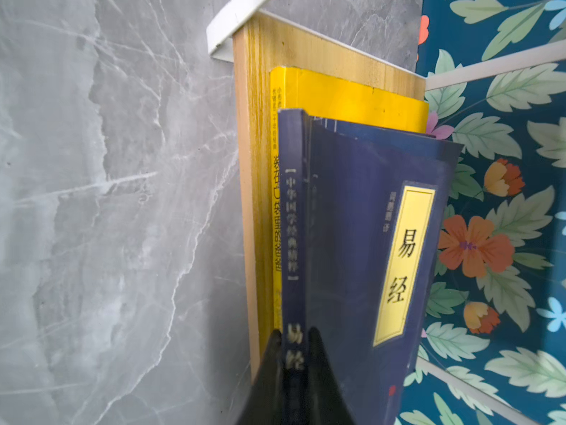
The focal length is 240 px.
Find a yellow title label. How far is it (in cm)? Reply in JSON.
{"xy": [418, 197], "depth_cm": 14.2}
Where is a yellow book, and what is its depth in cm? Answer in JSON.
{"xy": [330, 97], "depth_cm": 12.9}
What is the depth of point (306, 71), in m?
0.12
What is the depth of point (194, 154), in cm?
13.7
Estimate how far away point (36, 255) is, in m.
0.10
